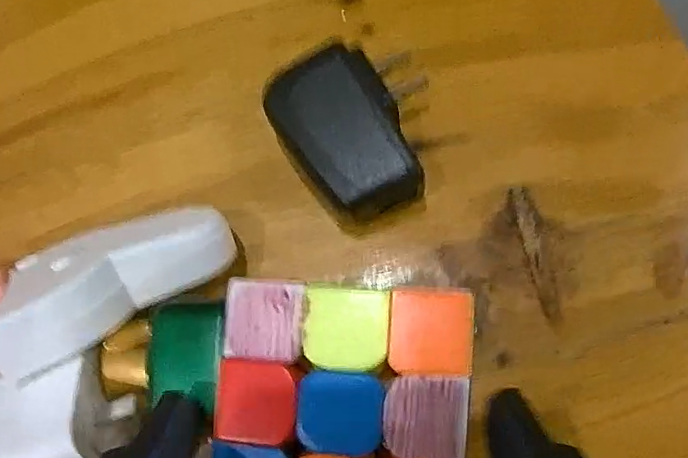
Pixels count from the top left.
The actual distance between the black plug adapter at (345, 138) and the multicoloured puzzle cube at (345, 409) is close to 8.4 cm.
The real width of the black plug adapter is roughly 3.7 cm.
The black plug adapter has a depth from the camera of 15.0 cm.
